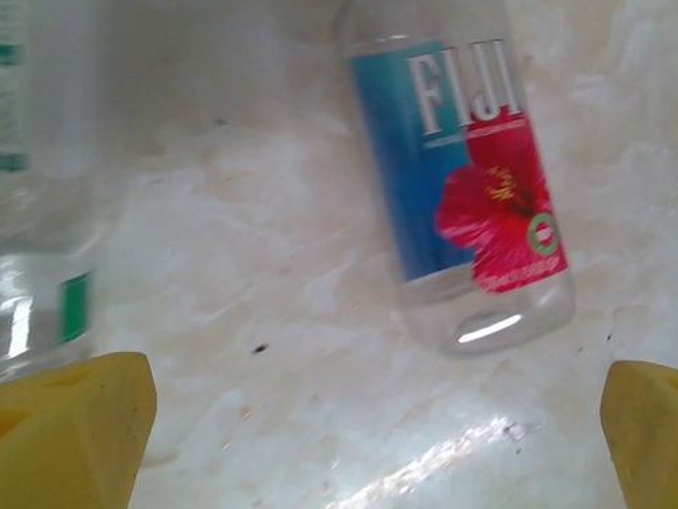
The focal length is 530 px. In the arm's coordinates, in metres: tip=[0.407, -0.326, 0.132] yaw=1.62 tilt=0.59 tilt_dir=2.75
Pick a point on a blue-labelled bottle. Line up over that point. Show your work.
Blue-labelled bottle: at (421, 31)
Where the gripper would land: (298, 298)
Gap right in the image ~ 0.029 m
Gap up in the image ~ 0.088 m
Image right, in the arm's axes = (cos(yaw), sin(yaw)) = (cos(1.62), sin(1.62)) = (-0.049, 0.999)
Image up, in the arm's axes = (-sin(yaw), cos(yaw)) = (-0.999, -0.049)
Move = gap right * image right + gap up * image up = 0.029 * (-0.049, 0.999) + 0.088 * (-0.999, -0.049) = (-0.089, 0.025) m
Goal = tip + move = (0.407, -0.326) + (-0.089, 0.025) = (0.318, -0.301) m
Length of the move = sqrt((-0.089)**2 + 0.025**2) = 0.092 m
Lined up to begin with (within 0.02 m)? 0.092 >= 0.02, so no
